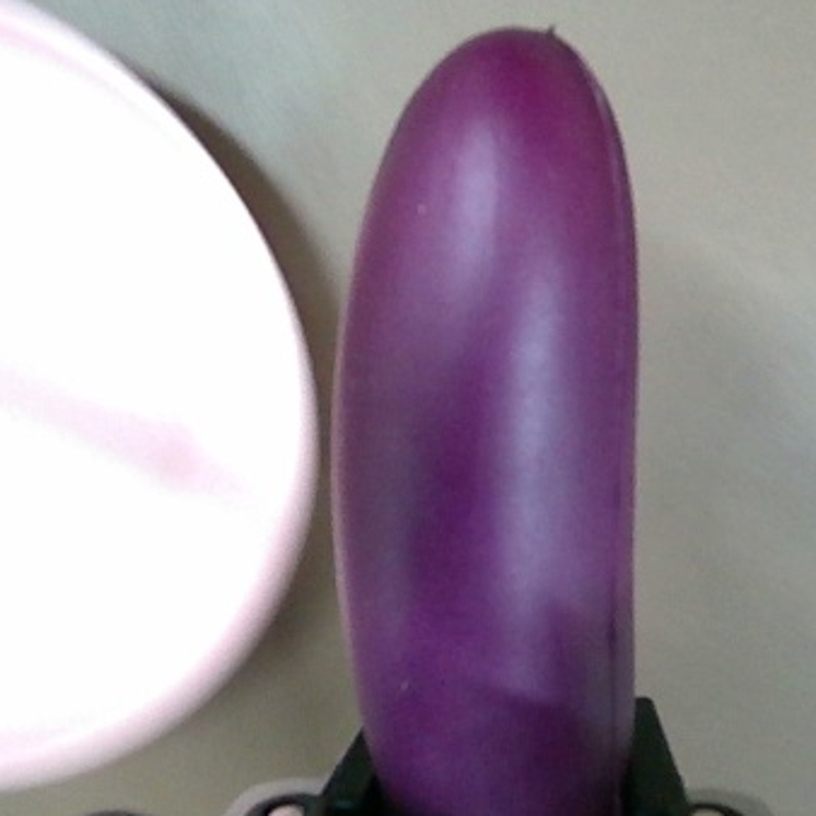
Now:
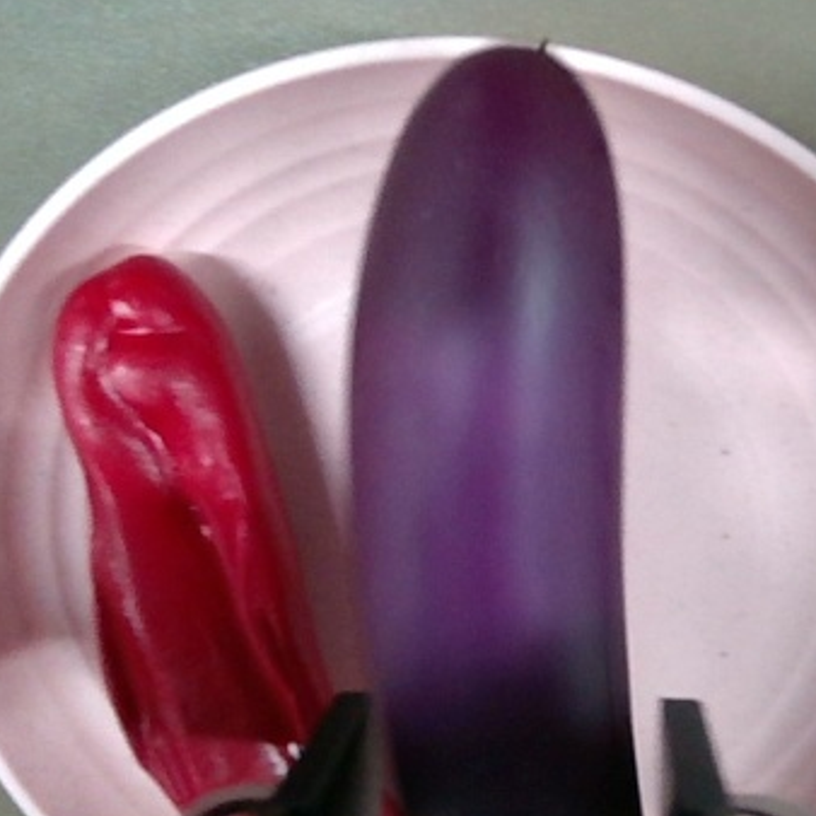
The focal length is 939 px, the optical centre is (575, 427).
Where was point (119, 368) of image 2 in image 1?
out of view
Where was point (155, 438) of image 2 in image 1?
out of view
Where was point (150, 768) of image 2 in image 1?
out of view
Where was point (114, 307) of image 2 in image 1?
out of view
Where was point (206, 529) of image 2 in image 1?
out of view
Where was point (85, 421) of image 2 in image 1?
out of view
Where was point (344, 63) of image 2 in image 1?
out of view
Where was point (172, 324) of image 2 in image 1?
out of view
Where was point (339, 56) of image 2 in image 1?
out of view
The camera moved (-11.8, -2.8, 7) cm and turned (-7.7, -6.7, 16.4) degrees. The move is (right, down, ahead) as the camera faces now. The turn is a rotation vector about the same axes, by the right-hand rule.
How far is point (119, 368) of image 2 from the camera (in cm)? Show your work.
Match in image 1: out of view, so can't triangulate
Estimated depth ~ 14.9 cm
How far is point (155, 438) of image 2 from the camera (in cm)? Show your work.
Match in image 1: out of view, so can't triangulate
Estimated depth ~ 15.2 cm
